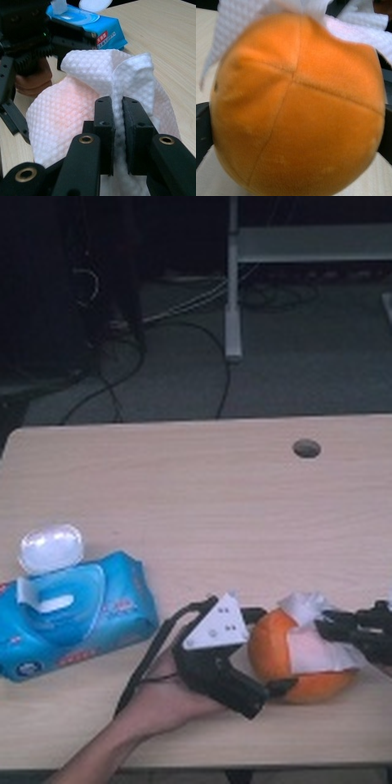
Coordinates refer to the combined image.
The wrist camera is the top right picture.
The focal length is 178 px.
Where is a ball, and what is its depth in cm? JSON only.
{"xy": [298, 106], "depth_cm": 6.1}
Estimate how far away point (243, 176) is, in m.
0.073
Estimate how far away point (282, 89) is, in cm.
6.1
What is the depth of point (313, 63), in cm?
6.2
